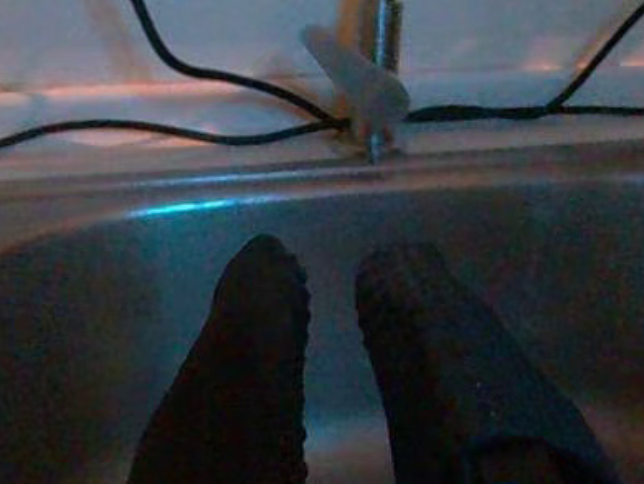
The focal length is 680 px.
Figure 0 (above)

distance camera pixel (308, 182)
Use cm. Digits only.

36.0

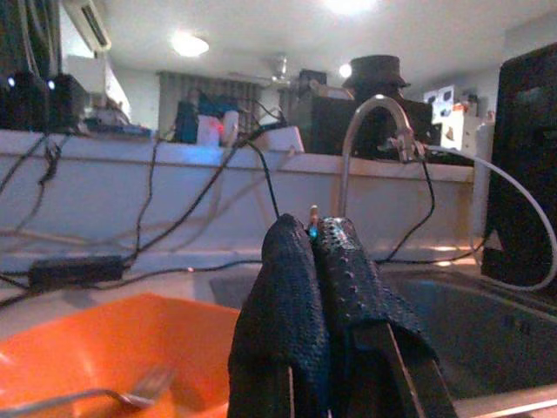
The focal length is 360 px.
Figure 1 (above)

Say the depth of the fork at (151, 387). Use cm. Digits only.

27.3

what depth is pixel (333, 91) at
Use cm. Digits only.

80.7

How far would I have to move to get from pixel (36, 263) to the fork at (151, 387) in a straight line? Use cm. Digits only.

37.7

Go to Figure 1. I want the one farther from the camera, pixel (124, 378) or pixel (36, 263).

pixel (36, 263)

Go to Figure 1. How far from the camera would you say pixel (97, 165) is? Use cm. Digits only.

56.8

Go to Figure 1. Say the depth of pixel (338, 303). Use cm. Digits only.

6.3

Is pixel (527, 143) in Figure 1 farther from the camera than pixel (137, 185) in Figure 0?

yes

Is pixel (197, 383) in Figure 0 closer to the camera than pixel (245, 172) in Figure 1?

yes

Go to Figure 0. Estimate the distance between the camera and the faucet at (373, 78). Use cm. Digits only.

34.4

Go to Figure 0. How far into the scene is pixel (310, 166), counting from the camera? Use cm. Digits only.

37.3

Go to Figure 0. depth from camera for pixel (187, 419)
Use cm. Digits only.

6.7

